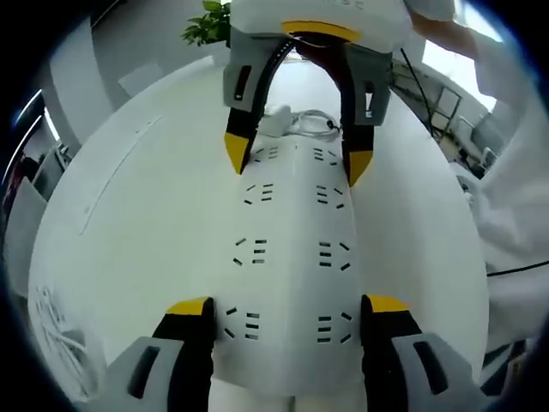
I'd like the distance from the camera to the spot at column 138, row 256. about 13.3 cm
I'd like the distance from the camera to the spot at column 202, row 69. about 57.2 cm
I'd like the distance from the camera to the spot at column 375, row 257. about 13.2 cm
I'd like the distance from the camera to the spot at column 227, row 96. about 10.1 cm
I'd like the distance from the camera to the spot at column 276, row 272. about 9.8 cm
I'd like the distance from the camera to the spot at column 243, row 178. about 14.5 cm
